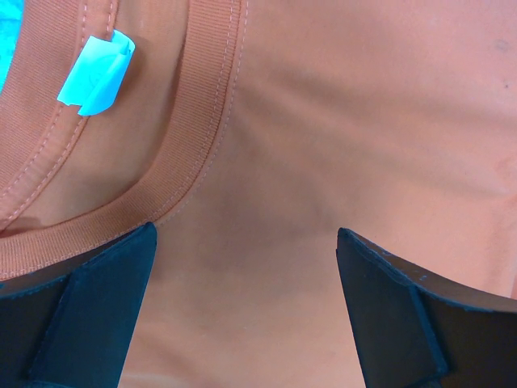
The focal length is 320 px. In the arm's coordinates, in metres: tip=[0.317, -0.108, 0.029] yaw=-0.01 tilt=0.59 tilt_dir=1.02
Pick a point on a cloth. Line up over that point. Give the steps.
Cloth: at (268, 125)
Spot straight below the gripper: (235, 217)
Error right in the picture ≈ 0.018 m
Error up in the picture ≈ 0.047 m
Picture right, in the arm's axes = (cos(yaw), sin(yaw)) = (cos(-0.01), sin(-0.01)) = (1.000, -0.010)
Picture up, in the arm's axes = (-sin(yaw), cos(yaw)) = (0.010, 1.000)
Move = error right × picture right + error up × picture up = 0.018 × (1.000, -0.010) + 0.047 × (0.010, 1.000) = (0.018, 0.047) m
New position = tip + move = (0.317, -0.108) + (0.018, 0.047) = (0.335, -0.061) m
Length of the move = √(0.018² + 0.047²) = 0.050 m
Lined up before the move (within 0.02 m)? 0.050 ≥ 0.02, so no
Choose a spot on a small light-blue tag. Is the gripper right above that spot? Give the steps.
Small light-blue tag: at (92, 84)
Spot straight below the gripper: (235, 217)
Error right in the picture ≈ -0.054 m
Error up in the picture ≈ 0.067 m
Picture right, in the arm's axes = (cos(yaw), sin(yaw)) = (cos(-0.01), sin(-0.01)) = (1.000, -0.010)
Picture up, in the arm's axes = (-sin(yaw), cos(yaw)) = (0.010, 1.000)
Move = error right × picture right + error up × picture up = -0.054 × (1.000, -0.010) + 0.067 × (0.010, 1.000) = (-0.053, 0.068) m
New position = tip + move = (0.317, -0.108) + (-0.053, 0.068) = (0.264, -0.040) m
Length of the move = √((-0.053)² + 0.068²) = 0.086 m
Lined up (within 0.02 m)? 0.086 ≥ 0.02, so no
